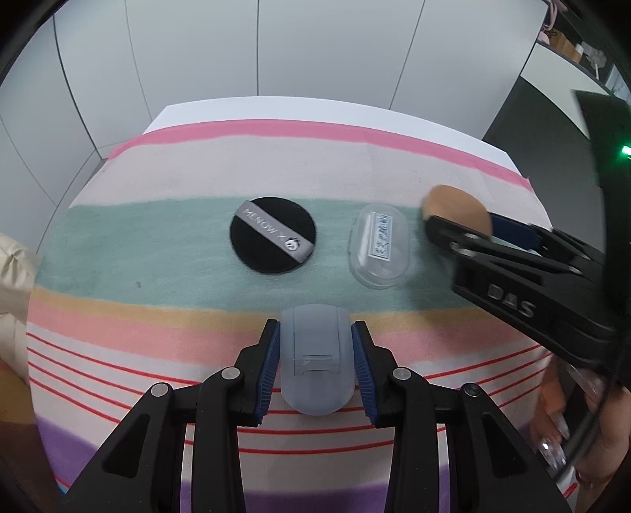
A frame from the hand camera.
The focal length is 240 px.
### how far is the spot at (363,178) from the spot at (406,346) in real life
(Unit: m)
0.13 m or so.

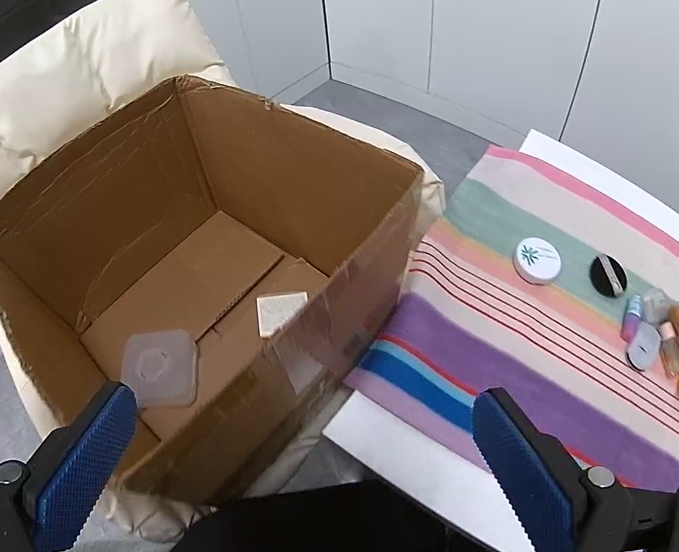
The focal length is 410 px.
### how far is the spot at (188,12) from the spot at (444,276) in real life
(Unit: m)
0.51 m or so.

